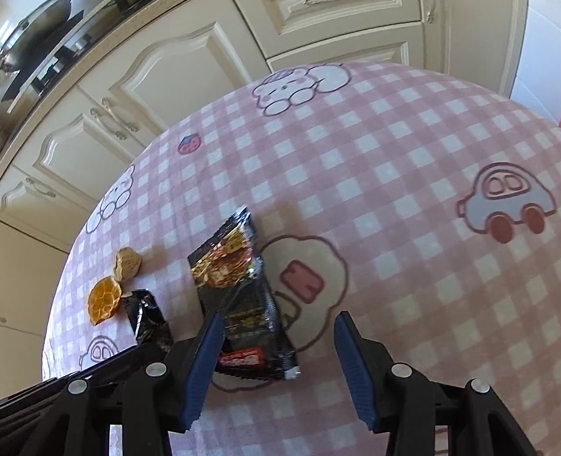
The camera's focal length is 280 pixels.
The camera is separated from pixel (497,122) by 13.4 cm.
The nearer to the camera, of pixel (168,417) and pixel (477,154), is pixel (168,417).
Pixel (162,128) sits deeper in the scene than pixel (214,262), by 51.6 cm.
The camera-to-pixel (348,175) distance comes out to 15.7 cm.
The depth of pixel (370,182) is 15.1 cm.
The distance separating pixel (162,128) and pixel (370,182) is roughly 68.7 cm.
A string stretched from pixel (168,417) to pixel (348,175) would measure 14.7 cm.
